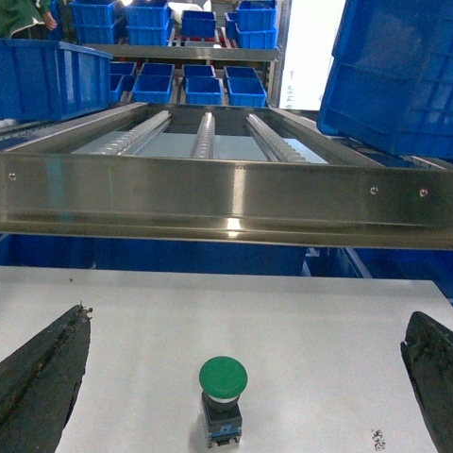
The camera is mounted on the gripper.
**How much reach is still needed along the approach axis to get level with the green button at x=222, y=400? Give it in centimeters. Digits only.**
10.2

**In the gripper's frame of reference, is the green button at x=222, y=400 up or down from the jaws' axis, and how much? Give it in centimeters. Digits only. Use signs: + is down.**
17.6

